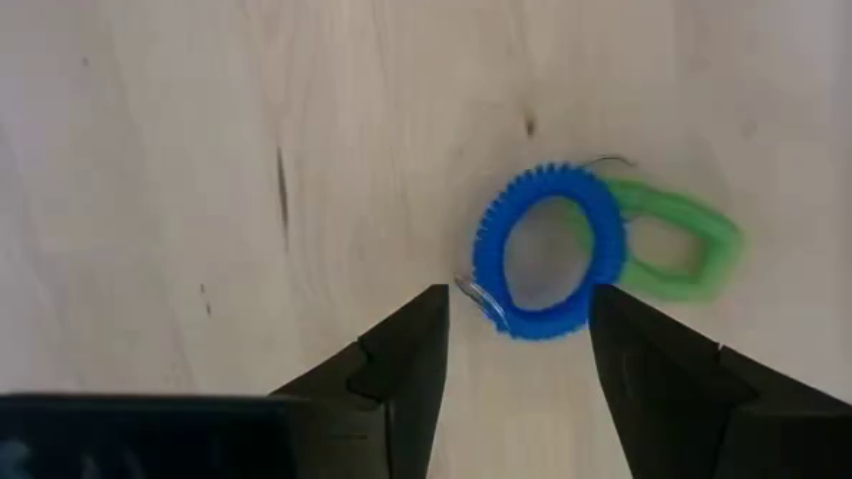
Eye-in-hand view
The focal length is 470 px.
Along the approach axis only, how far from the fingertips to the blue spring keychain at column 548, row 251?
4.7 cm along the approach axis.
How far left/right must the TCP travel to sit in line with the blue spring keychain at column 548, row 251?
1.8 cm to the right, roughly.
